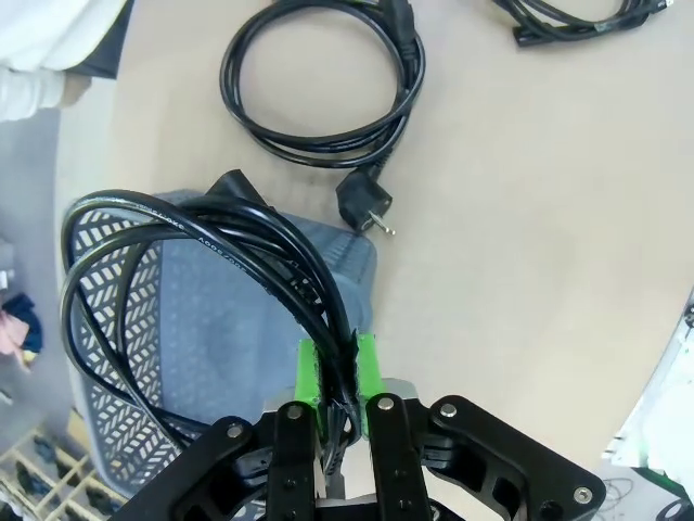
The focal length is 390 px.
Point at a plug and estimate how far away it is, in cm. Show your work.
Location: (364, 201)
Opposite edges: (361, 167), (367, 229)
Apparent size = √((367 - 361)² + (229 - 167)²) = 62 px
Physical size ≈ 4.7 cm
Distance from the camera = focal length × physical size / apparent size = 390 × 4.7 / 62 = 29.6 cm
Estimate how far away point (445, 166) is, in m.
0.291
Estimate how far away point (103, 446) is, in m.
0.311
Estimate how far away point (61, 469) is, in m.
1.895
